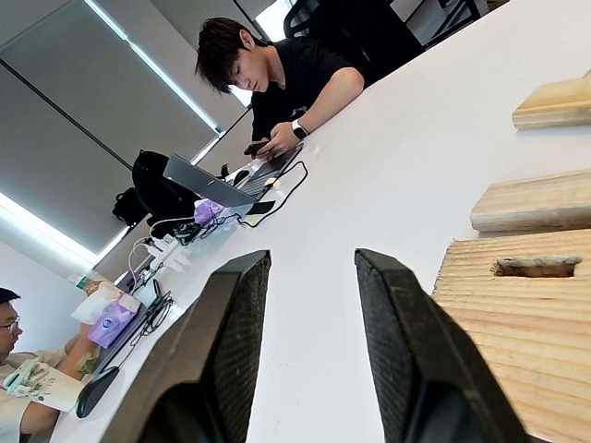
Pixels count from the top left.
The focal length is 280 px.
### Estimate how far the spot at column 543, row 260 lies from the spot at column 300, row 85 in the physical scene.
97.4 centimetres

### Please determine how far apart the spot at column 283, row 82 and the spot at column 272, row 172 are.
36.4 centimetres

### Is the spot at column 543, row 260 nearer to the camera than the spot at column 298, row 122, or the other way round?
the spot at column 543, row 260

